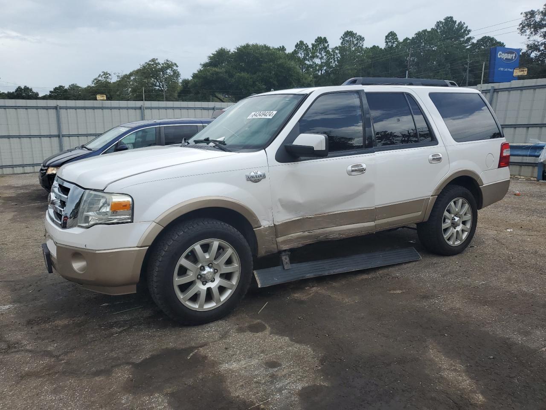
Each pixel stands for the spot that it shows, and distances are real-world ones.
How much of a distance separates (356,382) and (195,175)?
1.92 metres

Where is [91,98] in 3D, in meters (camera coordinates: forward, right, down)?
(61.00, -25.27, -14.72)

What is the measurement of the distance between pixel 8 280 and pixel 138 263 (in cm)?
242

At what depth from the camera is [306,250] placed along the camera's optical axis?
5551mm

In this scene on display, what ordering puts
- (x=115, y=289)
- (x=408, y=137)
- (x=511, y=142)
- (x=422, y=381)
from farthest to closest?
(x=511, y=142) > (x=408, y=137) > (x=115, y=289) > (x=422, y=381)

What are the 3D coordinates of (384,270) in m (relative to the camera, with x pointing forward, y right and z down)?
(4.88, 1.24, 0.73)

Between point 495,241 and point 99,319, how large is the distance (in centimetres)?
500

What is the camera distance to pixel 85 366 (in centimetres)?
307

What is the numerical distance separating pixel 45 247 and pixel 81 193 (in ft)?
2.40

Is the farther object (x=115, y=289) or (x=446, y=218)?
(x=446, y=218)

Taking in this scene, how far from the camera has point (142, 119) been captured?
17656mm

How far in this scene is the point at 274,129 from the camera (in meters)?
4.03

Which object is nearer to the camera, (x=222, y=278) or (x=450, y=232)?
(x=222, y=278)

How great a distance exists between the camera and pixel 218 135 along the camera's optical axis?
447cm

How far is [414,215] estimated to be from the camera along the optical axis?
4.84 metres

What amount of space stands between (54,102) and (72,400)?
15551 millimetres

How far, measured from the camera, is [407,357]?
10.2 ft

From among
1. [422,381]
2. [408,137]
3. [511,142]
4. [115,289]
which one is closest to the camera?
[422,381]

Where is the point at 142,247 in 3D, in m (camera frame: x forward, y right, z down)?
(3.28, -0.98, 0.32)

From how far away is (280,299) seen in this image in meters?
4.16

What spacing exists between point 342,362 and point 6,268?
166 inches

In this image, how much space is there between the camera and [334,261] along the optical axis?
4645 millimetres

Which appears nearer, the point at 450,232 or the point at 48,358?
the point at 48,358
